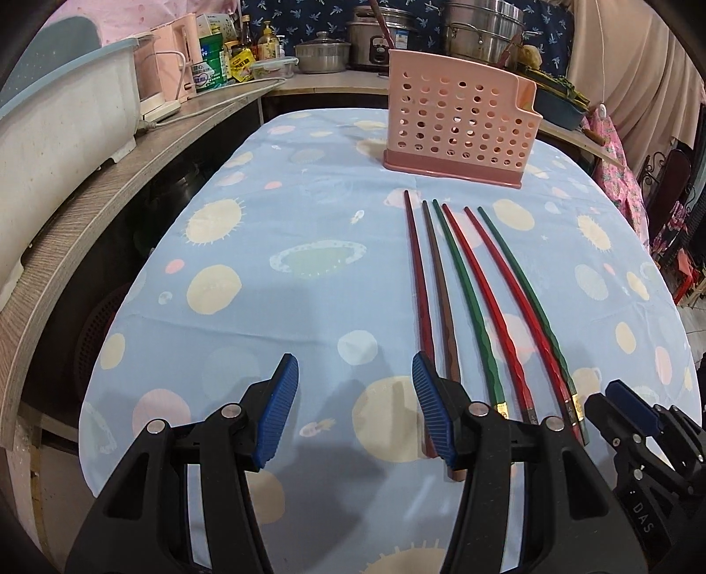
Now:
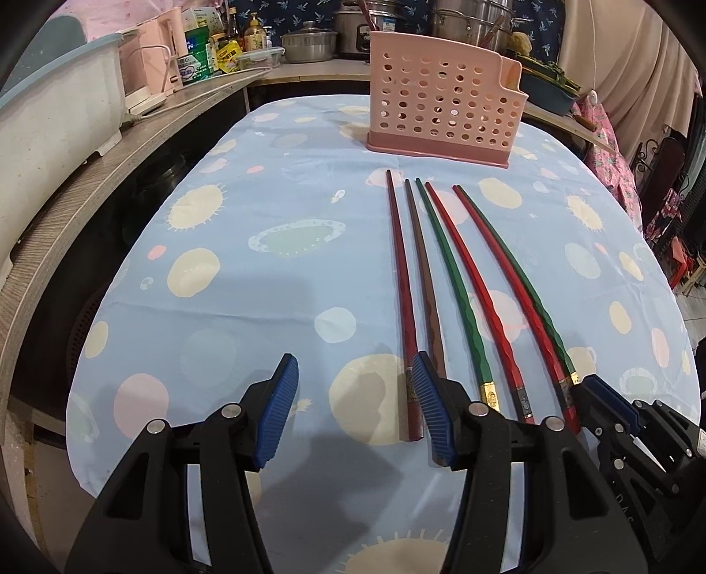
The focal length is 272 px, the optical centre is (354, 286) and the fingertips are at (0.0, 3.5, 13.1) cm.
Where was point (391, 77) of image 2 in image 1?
[409, 97]
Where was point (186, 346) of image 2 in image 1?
[207, 364]
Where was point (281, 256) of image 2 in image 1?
[303, 277]
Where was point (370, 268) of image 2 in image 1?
[390, 292]
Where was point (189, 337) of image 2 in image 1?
[209, 355]
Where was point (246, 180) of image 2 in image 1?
[264, 196]
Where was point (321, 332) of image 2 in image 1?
[343, 354]
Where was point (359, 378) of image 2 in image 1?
[380, 399]
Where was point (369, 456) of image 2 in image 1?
[385, 471]
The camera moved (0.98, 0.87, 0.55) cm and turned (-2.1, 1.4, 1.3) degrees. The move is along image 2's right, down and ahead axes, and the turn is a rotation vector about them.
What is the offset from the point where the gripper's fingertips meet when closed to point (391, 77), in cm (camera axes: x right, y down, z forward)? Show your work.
In image 1: (409, 97)
Lens distortion: too large to triangulate
Estimated depth ≈ 21.9 cm
Right of the camera ≈ 3.8 cm
Down from the camera ≈ -21.6 cm
From the fingertips = (right, down, depth) - fingertips = (3.8, -21.6, 21.9) - (0.0, 3.5, 13.1) = (3.8, -25.1, 8.8) cm
Is that point where the fingertips would close? no
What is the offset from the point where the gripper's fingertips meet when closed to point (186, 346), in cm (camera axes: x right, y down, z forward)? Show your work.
In image 1: (207, 364)
Lens distortion: too large to triangulate
Estimated depth ≈ 14.7 cm
Right of the camera ≈ -10.8 cm
Down from the camera ≈ 3.9 cm
From the fingertips = (right, down, depth) - fingertips = (-10.8, 3.9, 14.7) - (0.0, 3.5, 13.1) = (-10.8, 0.4, 1.6) cm
Is that point where the fingertips would close? no
